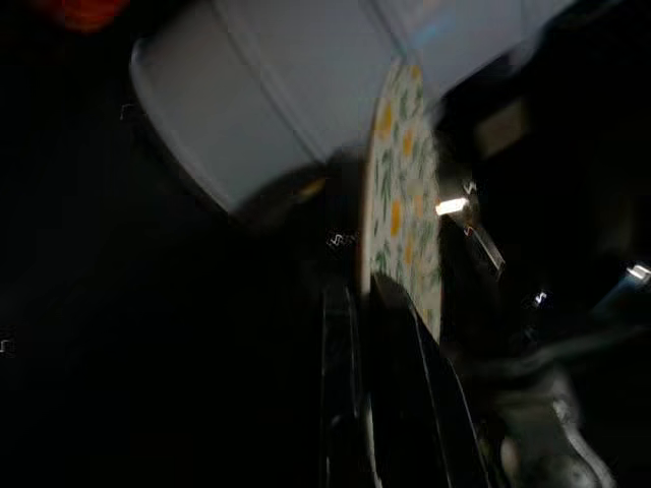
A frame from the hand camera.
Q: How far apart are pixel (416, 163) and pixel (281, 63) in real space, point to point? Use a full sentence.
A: From pixel (416, 163) to pixel (281, 63) it is 18.2 cm.
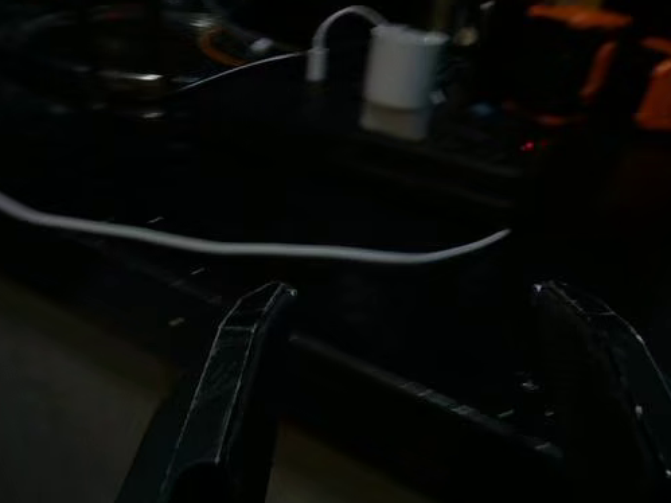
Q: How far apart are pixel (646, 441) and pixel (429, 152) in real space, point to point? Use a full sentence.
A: From pixel (646, 441) to pixel (429, 152) it is 23.0 cm.
